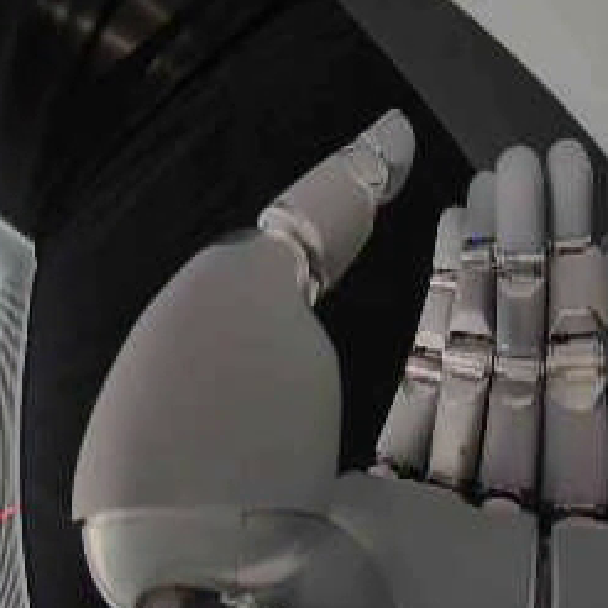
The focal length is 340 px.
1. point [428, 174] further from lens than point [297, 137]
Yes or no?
no
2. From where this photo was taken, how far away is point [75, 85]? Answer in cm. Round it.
116 centimeters
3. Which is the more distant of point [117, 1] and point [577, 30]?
point [117, 1]
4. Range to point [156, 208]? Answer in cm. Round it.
116 centimeters
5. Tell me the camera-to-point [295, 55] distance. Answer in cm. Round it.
107 centimeters
